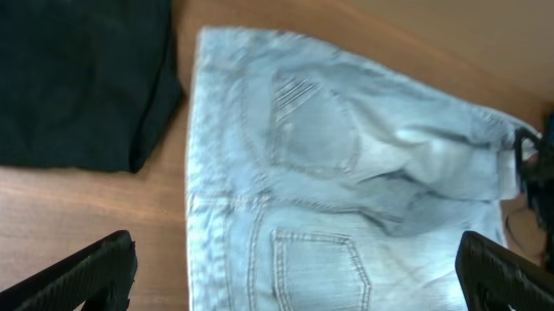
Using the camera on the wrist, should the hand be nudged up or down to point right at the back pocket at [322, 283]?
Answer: down
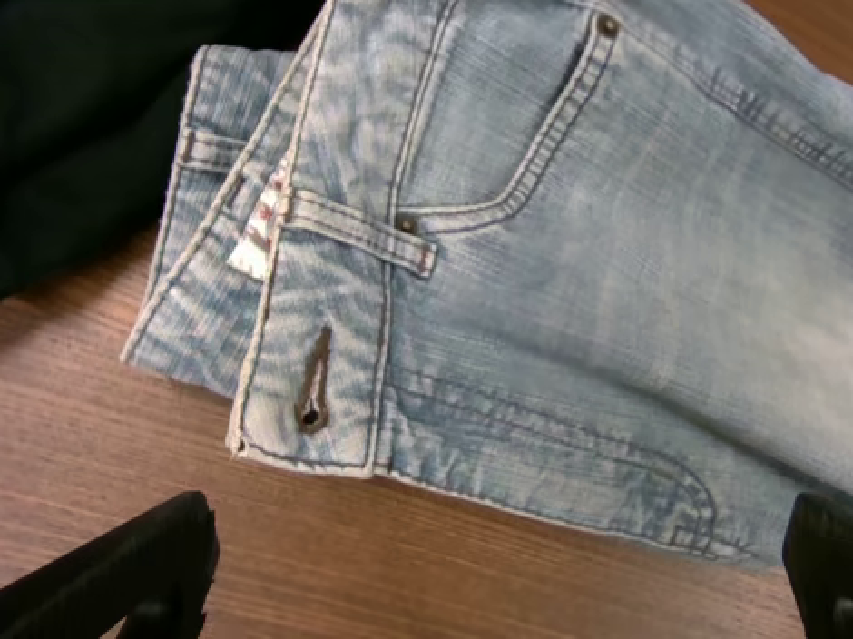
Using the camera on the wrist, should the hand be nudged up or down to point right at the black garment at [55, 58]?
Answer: up
